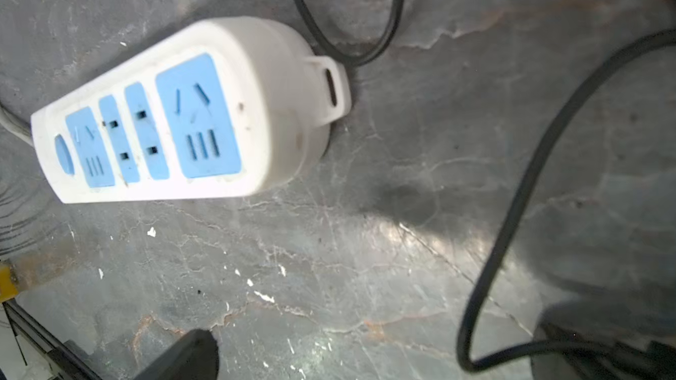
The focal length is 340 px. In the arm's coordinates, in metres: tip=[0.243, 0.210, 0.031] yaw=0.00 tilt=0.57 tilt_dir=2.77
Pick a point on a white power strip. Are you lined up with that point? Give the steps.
White power strip: at (210, 116)
Spot straight below the gripper: (414, 292)
Gap right in the image ≈ -0.055 m
Gap up in the image ≈ 0.056 m
Image right, in the arm's axes = (cos(yaw), sin(yaw)) = (cos(0.00), sin(0.00)) = (1.000, 0.000)
Image up, in the arm's axes = (-sin(yaw), cos(yaw)) = (0.000, 1.000)
Move = gap right · image right + gap up · image up = -0.055 · (1.000, 0.000) + 0.056 · (0.000, 1.000) = (-0.055, 0.056) m
New position = tip + move = (0.243, 0.210) + (-0.055, 0.056) = (0.188, 0.266) m
Distance to move = √((-0.055)² + 0.056²) = 0.078 m
Lined up (within 0.02 m)? 0.078 ≥ 0.02, so no
